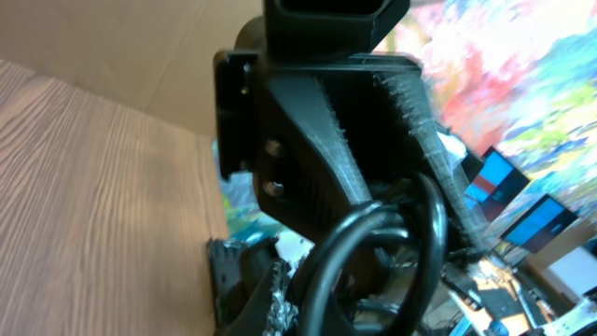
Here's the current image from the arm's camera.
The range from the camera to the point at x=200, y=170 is 0.768 m.
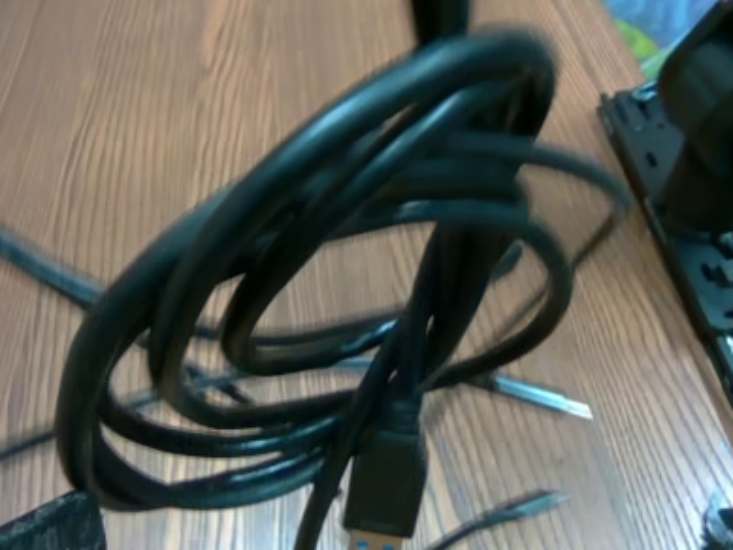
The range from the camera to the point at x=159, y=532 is 0.377 m.
